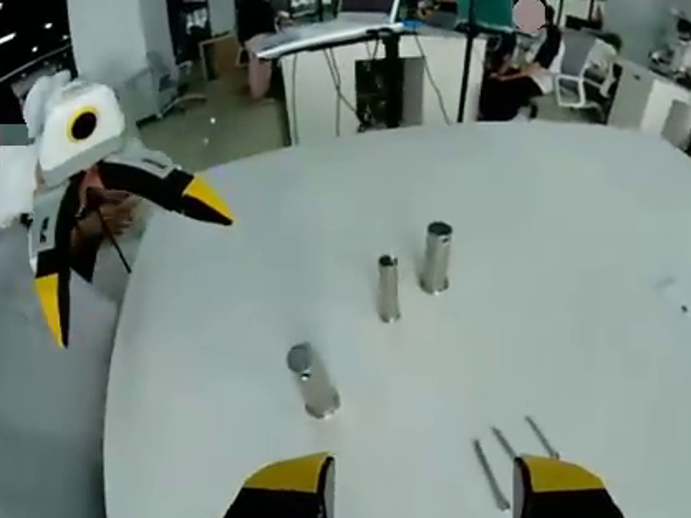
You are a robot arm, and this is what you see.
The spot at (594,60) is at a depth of 213 cm.
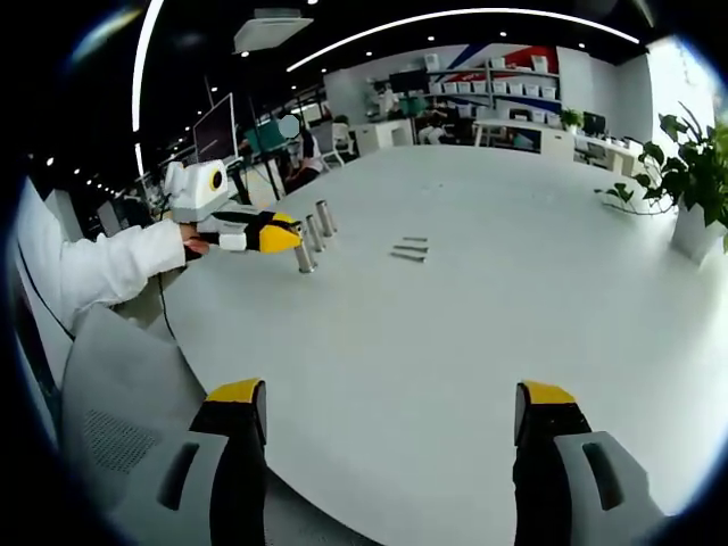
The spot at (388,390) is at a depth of 19 cm.
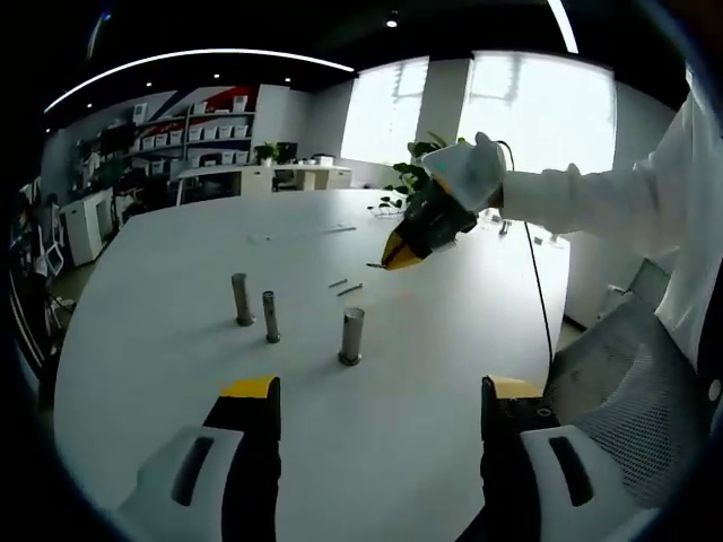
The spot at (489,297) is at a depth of 43 cm.
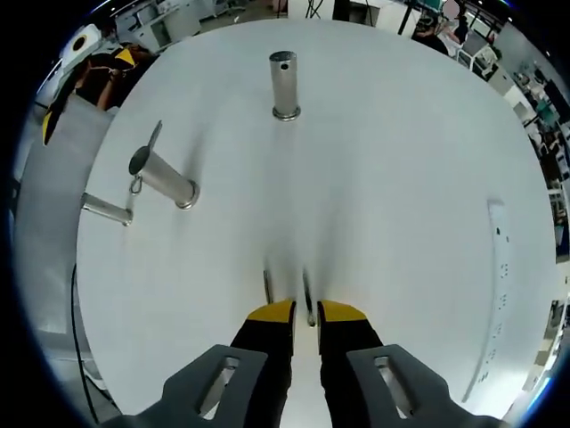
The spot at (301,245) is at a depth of 13 cm.
